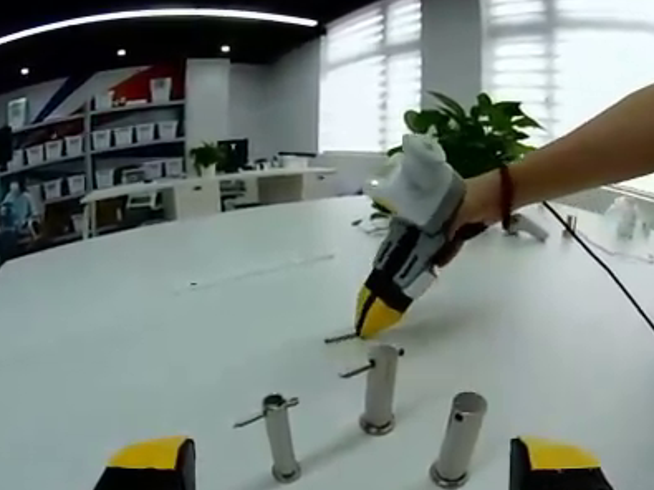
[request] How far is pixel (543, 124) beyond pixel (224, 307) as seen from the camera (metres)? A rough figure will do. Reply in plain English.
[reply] 1.7 m more distance.
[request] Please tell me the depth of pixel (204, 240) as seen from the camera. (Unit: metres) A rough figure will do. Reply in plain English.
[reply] That's 0.8 m.
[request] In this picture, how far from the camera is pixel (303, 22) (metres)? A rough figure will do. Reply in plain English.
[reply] I'd say 3.9 m.
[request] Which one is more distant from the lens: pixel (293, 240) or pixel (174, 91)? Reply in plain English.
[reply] Pixel (174, 91), I'd say.
